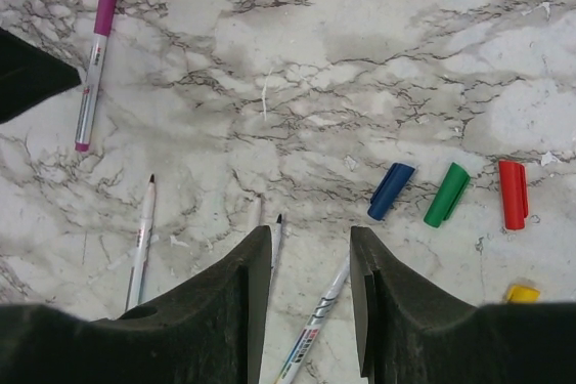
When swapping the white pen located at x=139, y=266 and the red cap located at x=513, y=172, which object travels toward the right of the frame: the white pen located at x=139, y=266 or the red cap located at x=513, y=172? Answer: The white pen.
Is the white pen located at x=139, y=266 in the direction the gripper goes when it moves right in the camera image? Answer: No.
